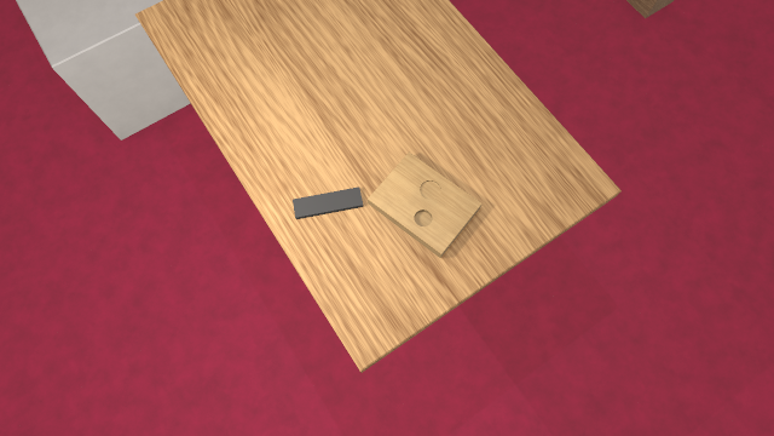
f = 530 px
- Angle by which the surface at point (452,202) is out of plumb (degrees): 90
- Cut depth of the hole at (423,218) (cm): 1.0
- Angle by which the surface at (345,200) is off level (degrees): 1
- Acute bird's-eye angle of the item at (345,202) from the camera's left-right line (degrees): 12
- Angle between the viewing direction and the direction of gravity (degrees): 21
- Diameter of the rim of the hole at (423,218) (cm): 3.1
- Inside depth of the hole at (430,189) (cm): 0.4
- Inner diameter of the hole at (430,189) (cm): 3.6
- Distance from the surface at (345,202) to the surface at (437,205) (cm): 15.8
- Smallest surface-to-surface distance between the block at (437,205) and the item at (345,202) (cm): 0.9
